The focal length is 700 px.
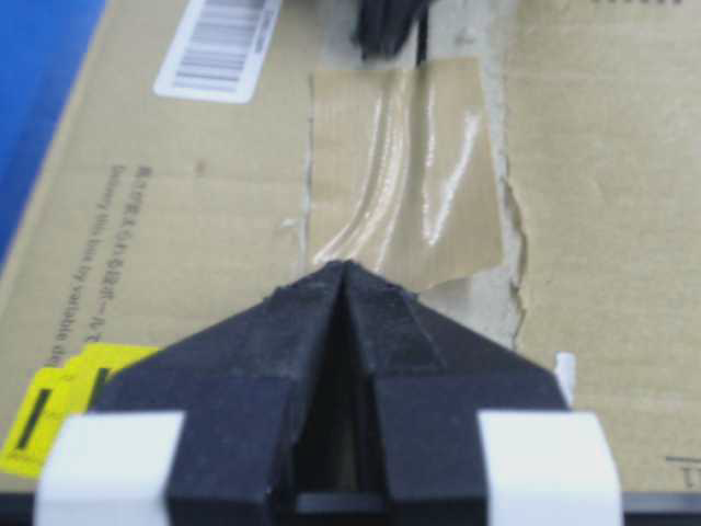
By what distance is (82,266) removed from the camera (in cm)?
13.9

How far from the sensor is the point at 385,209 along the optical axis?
143mm

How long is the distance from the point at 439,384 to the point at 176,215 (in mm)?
87

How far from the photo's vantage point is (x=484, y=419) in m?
0.07

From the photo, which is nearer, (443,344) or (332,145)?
(443,344)

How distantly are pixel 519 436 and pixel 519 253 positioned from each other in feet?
0.26

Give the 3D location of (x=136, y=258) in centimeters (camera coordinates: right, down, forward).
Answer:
(-4.1, 0.0, 14.0)

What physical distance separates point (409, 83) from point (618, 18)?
56 millimetres

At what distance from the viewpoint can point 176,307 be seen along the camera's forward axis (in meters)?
0.13

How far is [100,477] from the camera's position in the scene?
6.2 cm

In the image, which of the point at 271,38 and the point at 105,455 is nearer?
the point at 105,455

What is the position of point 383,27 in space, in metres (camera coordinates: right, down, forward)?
(0.011, -0.053, 0.160)

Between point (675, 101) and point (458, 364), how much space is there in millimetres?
111

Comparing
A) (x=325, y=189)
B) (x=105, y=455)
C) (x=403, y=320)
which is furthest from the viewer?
(x=325, y=189)

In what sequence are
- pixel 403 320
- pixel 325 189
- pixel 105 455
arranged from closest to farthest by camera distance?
pixel 105 455
pixel 403 320
pixel 325 189

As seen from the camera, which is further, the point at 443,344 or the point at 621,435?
the point at 621,435

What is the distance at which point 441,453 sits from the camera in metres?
0.06

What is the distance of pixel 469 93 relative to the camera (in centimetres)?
15.9

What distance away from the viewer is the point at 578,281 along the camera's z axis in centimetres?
13.6

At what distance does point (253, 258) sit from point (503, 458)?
8.4 centimetres

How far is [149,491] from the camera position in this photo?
61 mm

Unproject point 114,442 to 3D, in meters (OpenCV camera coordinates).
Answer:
(-0.021, 0.017, 0.065)

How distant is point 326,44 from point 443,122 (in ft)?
0.12
